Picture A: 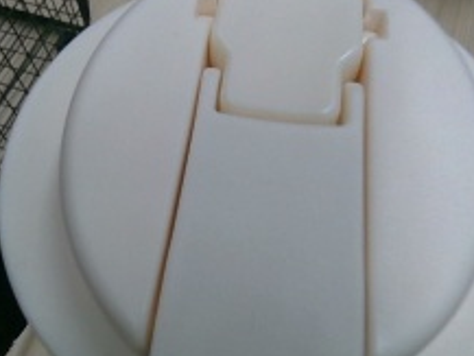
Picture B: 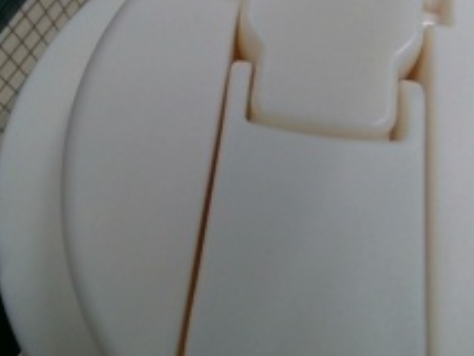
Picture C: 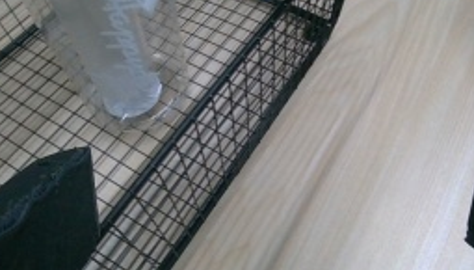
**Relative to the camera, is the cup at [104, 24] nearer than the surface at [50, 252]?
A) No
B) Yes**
A)

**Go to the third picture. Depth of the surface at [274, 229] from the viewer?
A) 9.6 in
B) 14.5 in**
A)

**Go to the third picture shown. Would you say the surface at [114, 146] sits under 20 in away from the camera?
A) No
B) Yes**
B)

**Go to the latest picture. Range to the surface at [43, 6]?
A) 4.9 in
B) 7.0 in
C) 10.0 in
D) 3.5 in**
B)

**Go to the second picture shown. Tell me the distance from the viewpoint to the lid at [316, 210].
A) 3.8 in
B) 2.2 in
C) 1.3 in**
B)

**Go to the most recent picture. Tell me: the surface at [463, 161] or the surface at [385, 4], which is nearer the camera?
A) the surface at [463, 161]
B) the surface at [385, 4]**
A)

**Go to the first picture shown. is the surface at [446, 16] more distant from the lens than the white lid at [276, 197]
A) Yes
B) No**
A)

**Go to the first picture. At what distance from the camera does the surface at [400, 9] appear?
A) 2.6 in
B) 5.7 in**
A)

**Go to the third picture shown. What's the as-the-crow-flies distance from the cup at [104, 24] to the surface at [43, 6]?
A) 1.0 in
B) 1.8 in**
A)

